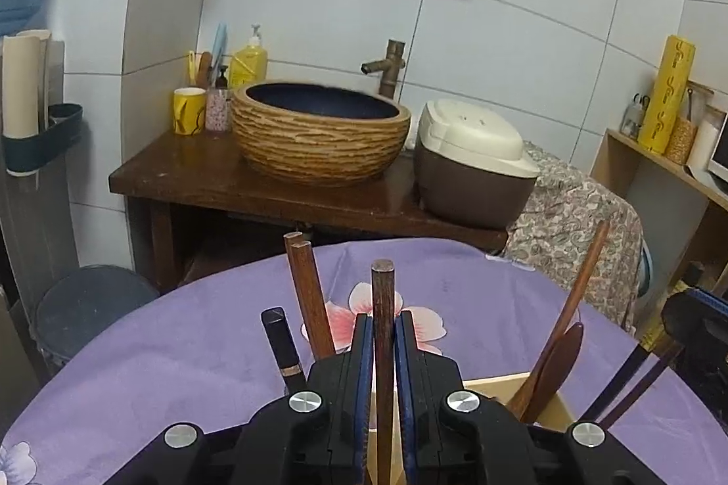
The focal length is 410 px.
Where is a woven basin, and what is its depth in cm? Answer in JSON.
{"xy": [320, 135], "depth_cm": 67.8}
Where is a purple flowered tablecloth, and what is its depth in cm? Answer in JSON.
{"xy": [153, 371], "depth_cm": 31.4}
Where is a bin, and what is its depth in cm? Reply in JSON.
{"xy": [87, 305], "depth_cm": 65.1}
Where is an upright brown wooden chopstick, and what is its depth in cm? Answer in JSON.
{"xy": [383, 292], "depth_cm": 12.2}
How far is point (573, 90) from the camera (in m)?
1.102
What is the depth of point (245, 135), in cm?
71.9
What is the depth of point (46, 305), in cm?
60.5
